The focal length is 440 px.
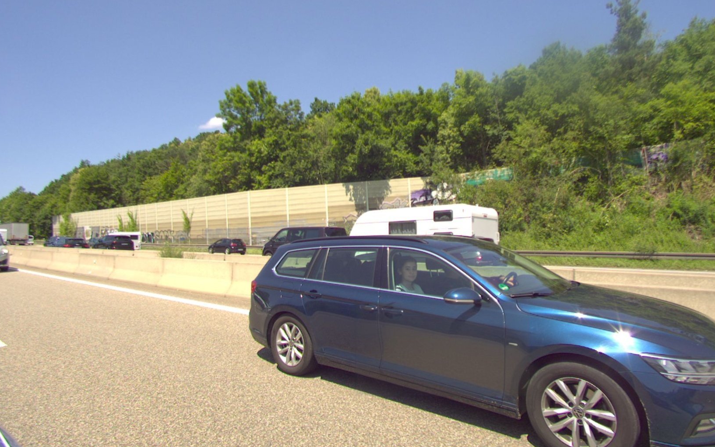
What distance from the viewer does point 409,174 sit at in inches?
1722

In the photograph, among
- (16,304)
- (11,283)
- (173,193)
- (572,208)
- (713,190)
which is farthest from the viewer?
(173,193)

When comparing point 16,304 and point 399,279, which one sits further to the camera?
point 16,304

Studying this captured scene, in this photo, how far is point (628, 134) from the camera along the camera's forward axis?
33.4 metres

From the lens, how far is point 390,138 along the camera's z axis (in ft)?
150

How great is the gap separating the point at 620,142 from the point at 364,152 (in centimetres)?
1988

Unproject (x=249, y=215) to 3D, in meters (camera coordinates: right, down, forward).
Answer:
(-10.82, -0.77, 43.74)

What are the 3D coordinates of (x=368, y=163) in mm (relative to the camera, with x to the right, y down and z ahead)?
(967, -5474, 40657)

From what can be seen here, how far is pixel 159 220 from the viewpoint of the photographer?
184ft

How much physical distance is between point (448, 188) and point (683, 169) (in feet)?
54.0

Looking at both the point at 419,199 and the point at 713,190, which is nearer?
the point at 713,190

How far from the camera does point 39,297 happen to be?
1060 centimetres

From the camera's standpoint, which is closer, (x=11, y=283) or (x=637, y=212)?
(x=11, y=283)

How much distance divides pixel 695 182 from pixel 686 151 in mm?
1958

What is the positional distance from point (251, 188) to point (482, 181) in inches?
1015

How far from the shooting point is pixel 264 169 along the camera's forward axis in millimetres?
45465

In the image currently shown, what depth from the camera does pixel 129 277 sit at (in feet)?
44.9

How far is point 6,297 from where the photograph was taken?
10743mm

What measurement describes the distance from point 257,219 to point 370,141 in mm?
13651

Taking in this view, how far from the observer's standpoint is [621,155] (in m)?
32.3

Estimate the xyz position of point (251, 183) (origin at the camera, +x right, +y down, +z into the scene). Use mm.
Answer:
(-11956, -4417, 48831)

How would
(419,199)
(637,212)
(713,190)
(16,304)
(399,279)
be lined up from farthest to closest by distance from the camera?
1. (419,199)
2. (637,212)
3. (713,190)
4. (16,304)
5. (399,279)

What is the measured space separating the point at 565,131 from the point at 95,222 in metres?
70.6
